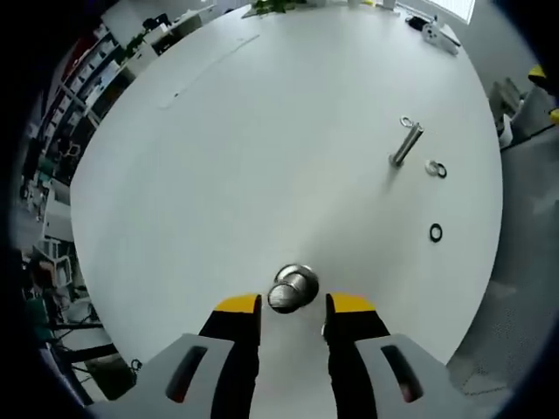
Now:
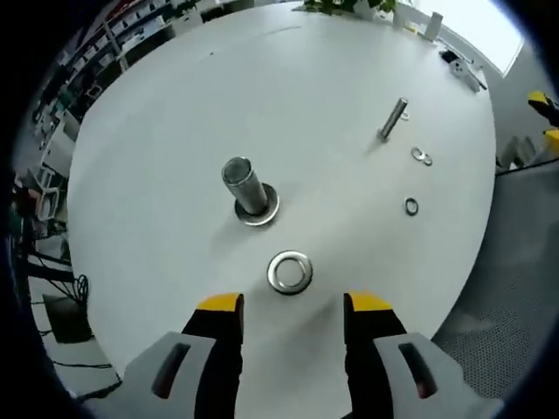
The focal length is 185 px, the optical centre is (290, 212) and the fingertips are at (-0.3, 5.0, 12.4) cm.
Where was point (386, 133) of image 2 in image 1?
[400, 159]
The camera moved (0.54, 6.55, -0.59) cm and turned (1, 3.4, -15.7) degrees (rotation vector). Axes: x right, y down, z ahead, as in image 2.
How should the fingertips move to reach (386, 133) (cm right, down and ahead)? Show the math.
Match in image 1: (400, 159)
Lens distortion: too large to triangulate
Depth by eye ≈ 17.0 cm
Right of the camera ≈ 10.5 cm
Down from the camera ≈ -8.6 cm
Offset = (right, down, depth) − fingertips = (10.5, -8.6, 17.0) − (-0.3, 5.0, 12.4) = (10.8, -13.6, 4.6) cm
Between the fingers? no
